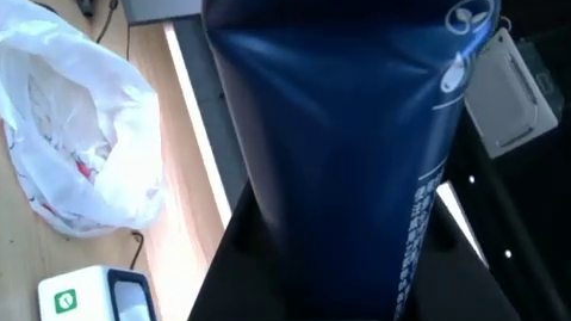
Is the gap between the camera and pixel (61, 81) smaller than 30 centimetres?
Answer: No
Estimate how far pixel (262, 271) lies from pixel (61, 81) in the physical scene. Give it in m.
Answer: Best guess: 0.593 metres.
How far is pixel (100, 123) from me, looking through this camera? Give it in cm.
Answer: It's 63.9 centimetres away.
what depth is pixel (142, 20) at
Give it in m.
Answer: 0.744 metres or so.
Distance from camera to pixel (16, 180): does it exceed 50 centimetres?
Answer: No
